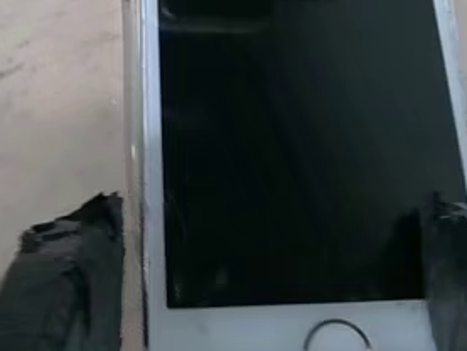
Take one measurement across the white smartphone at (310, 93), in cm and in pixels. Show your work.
Real size ≈ 5.6 cm
Edge pixels: (140, 101), (458, 87)
Size in pixels = √((458 − 140)² + (101 − 87)²) = 318 px
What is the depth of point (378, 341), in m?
0.098
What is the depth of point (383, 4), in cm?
12.1
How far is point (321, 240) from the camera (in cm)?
10.4
